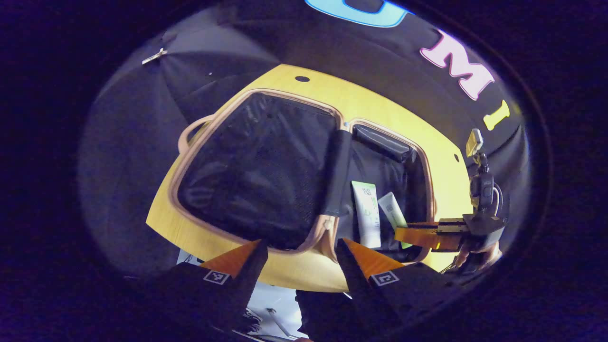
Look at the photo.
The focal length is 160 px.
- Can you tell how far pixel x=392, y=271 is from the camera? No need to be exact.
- approx. 6 cm
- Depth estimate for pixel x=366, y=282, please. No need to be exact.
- approx. 6 cm
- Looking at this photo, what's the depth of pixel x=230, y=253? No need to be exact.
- approx. 10 cm
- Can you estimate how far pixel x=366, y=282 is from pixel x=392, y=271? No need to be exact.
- approx. 2 cm
